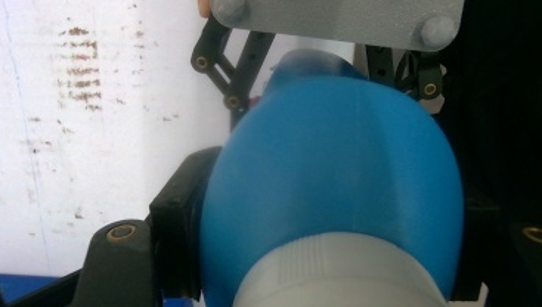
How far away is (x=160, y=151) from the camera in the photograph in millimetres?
308

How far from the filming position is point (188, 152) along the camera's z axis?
307 mm

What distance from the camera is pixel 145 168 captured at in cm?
31.5

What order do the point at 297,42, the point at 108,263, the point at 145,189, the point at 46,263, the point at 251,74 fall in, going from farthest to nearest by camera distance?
the point at 46,263 > the point at 145,189 > the point at 297,42 > the point at 251,74 > the point at 108,263

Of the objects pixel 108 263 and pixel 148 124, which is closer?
pixel 108 263

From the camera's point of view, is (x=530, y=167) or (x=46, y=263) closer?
(x=530, y=167)

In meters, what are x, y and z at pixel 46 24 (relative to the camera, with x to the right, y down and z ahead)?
(-0.196, -0.113, 0.279)

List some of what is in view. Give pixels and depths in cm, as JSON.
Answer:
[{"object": "pale ribbed cap", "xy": [333, 288], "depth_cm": 4.9}]

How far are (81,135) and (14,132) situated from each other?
6.7 centimetres

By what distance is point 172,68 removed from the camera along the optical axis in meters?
0.28

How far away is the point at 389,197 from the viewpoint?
6.3cm

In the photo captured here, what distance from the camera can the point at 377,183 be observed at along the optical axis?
0.06 metres

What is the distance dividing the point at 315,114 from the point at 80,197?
1.089ft

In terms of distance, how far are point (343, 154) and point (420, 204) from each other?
1.9 centimetres

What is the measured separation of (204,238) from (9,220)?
373 mm

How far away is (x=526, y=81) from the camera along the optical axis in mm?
317

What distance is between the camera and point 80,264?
1.153ft

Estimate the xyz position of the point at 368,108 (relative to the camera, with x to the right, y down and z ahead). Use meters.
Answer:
(0.021, -0.010, 0.069)
